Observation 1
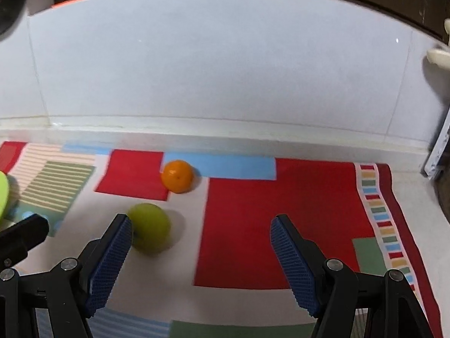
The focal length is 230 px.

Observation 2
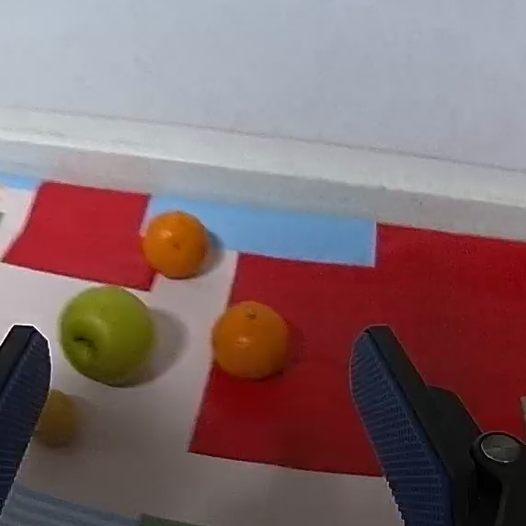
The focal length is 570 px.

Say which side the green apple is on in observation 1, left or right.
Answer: left
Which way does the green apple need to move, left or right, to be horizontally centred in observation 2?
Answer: right
